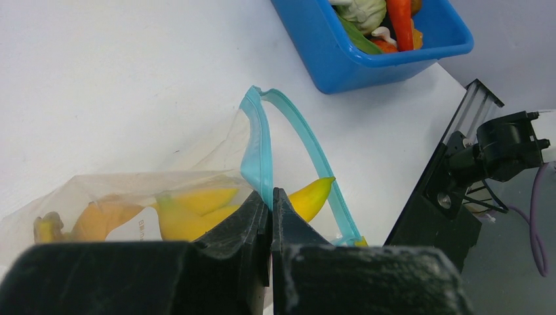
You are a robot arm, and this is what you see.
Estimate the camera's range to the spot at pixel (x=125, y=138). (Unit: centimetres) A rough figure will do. 35
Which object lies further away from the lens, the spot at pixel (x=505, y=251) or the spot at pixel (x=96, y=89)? spot at pixel (x=505, y=251)
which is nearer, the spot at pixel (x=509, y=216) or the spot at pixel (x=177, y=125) spot at pixel (x=177, y=125)
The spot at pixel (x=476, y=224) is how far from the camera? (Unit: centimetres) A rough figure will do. 50
